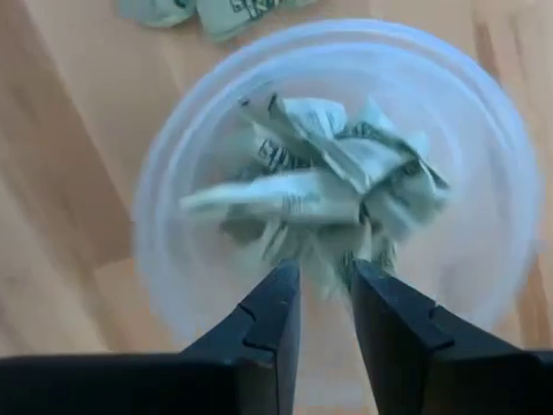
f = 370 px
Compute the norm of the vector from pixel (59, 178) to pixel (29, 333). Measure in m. 0.087 m.
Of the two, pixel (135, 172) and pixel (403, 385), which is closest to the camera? Pixel (403, 385).
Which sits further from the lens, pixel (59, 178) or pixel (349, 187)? Pixel (59, 178).
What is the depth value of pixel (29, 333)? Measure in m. 0.200 m.
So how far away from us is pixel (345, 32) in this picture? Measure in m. 0.164 m.
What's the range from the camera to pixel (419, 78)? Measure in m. 0.173 m.
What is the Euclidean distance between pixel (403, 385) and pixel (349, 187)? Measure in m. 0.075 m.
